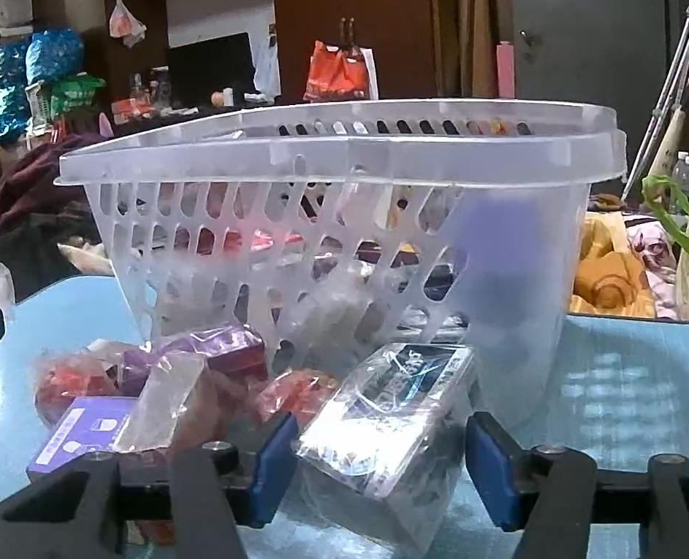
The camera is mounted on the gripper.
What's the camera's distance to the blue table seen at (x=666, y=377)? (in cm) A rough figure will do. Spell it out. twenty-four centimetres
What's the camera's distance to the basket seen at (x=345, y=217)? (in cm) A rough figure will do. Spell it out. twenty-one centimetres
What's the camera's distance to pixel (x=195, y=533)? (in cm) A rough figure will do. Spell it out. seven centimetres
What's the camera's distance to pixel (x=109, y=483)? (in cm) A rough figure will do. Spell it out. eight centimetres
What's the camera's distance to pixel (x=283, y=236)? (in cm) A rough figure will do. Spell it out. twenty-three centimetres
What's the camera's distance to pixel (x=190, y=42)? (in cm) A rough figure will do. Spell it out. three hundred ten centimetres
